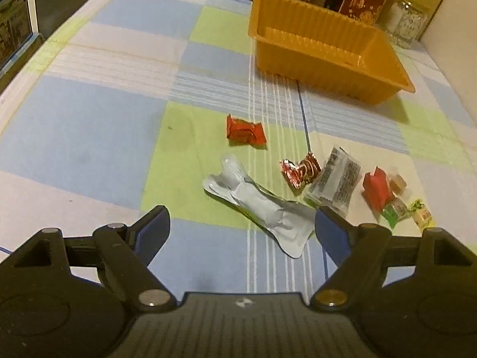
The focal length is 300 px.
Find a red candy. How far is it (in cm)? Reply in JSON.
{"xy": [243, 132], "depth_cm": 33.2}
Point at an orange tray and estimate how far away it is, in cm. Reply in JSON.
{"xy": [319, 61], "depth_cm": 39.9}
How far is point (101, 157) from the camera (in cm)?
27.6
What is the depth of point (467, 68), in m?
0.600
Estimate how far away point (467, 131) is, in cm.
51.9
